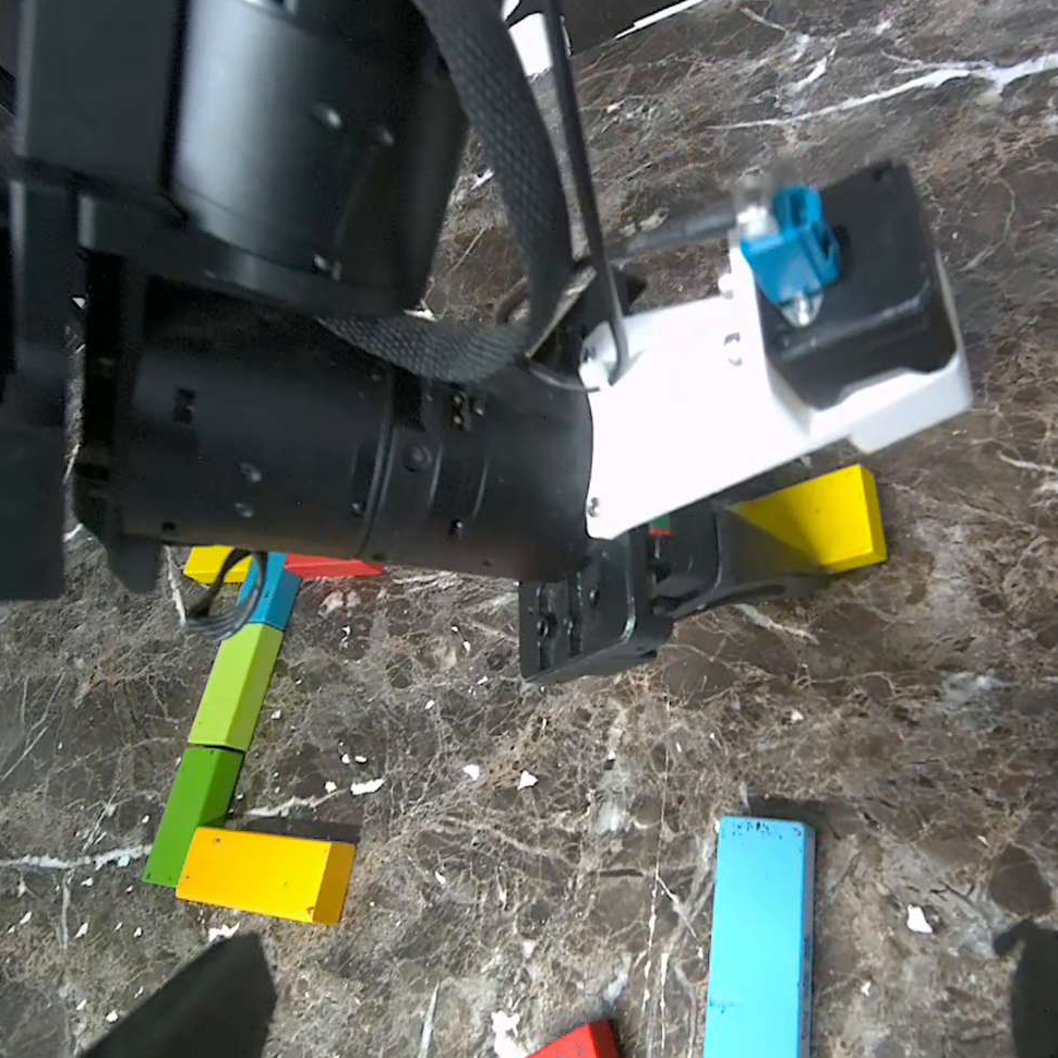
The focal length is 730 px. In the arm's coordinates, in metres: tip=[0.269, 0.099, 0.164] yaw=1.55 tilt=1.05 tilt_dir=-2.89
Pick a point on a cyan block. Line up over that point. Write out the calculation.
Cyan block: pixel (757, 998)
Spot straight below the gripper: (856, 995)
Error right in the image ≈ -0.026 m
Error up in the image ≈ -0.002 m
Image right, in the arm's axes = (cos(yaw), sin(yaw)) = (cos(1.55), sin(1.55)) = (0.021, 1.000)
Image up, in the arm's axes = (-sin(yaw), cos(yaw)) = (-1.000, 0.021)
Move = error right · image right + error up · image up = -0.026 · (0.021, 1.000) + (-0.002) · (-1.000, 0.021) = (0.001, -0.026) m
Target = tip + move = (0.269, 0.099) + (0.001, -0.026) = (0.270, 0.073) m
Distance to move = √(0.001² + (-0.026)²) = 0.026 m
Lined up already (within 0.02 m)? 0.026 ≥ 0.02, so no
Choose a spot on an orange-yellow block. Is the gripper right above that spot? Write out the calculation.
Orange-yellow block: pixel (263, 874)
Spot straight below the gripper: (856, 995)
Error right in the image ≈ -0.242 m
Error up in the image ≈ 0.043 m
Image right, in the arm's axes = (cos(yaw), sin(yaw)) = (cos(1.55), sin(1.55)) = (0.021, 1.000)
Image up, in the arm's axes = (-sin(yaw), cos(yaw)) = (-1.000, 0.021)
Move = error right · image right + error up · image up = -0.242 · (0.021, 1.000) + 0.043 · (-1.000, 0.021) = (-0.048, -0.241) m
Target = tip + move = (0.269, 0.099) + (-0.048, -0.241) = (0.221, -0.142) m
Distance to move = √((-0.048)² + (-0.241)²) = 0.246 m
Lined up (within 0.02 m)? 0.246 ≥ 0.02, so no
